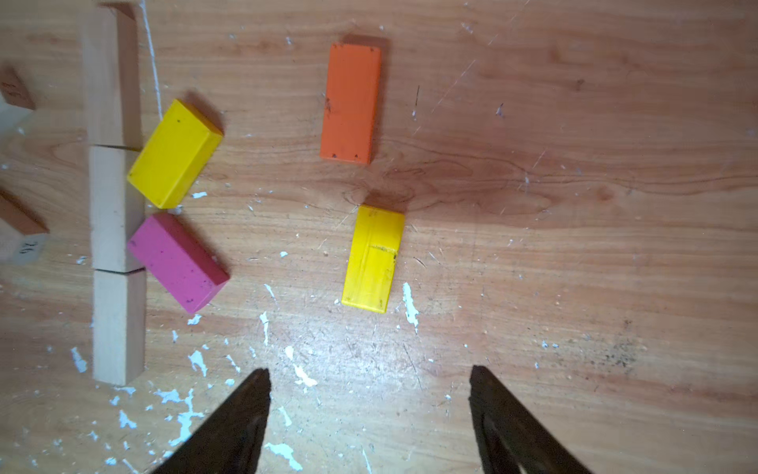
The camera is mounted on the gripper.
(1) the orange block, width
I need it in cm.
Solution: 3 centimetres
